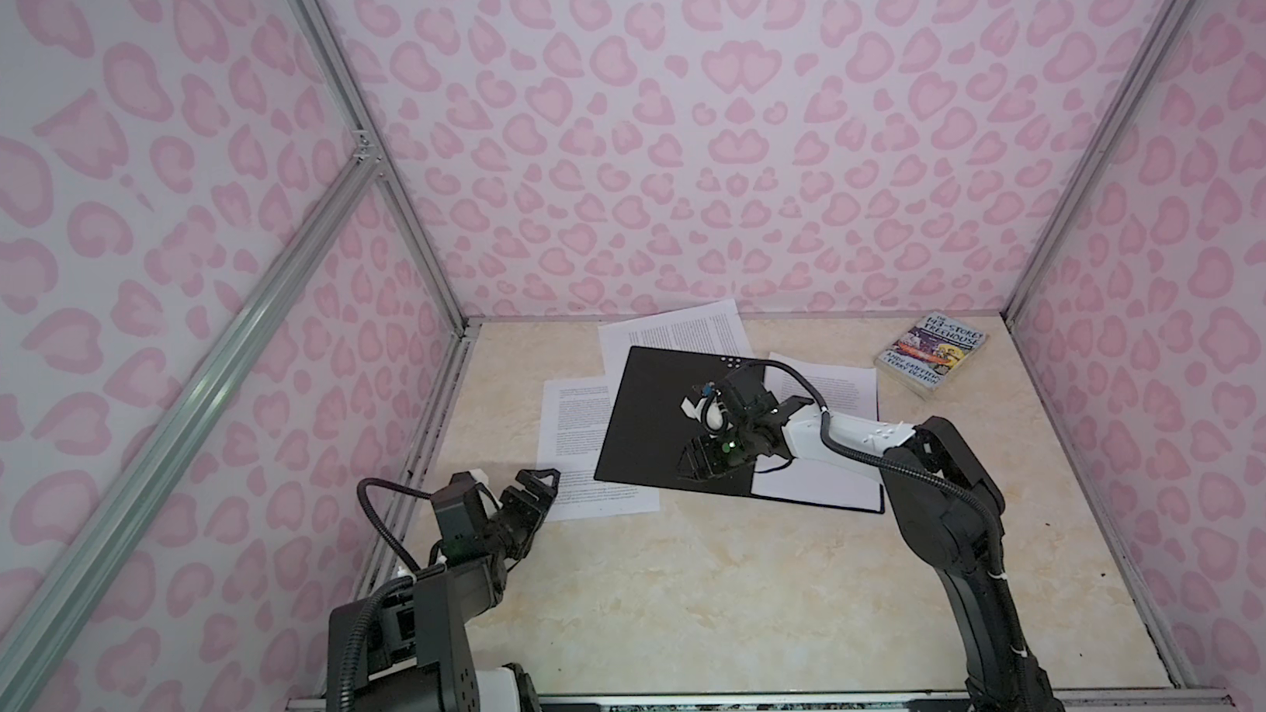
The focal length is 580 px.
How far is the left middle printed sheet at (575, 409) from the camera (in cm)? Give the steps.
True size: about 13.3 cm
Edges: (539, 409), (611, 409)
Apparent size = 611 - 539 = 72 px
Distance = focal length * true size / apparent size = 580 * 13.3 / 72 = 107.1 cm
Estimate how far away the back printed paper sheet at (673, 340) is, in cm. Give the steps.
True size: about 29.9 cm
Edges: (603, 355), (743, 324)
Apparent size = sqrt((743 - 603)^2 + (355 - 324)^2) = 143 px
Distance = focal length * true size / apparent size = 580 * 29.9 / 143 = 121.3 cm
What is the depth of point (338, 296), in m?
0.896
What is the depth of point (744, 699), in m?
0.779
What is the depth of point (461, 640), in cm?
46.8
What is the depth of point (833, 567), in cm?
89.6
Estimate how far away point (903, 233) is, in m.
1.121
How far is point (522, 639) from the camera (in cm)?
82.9
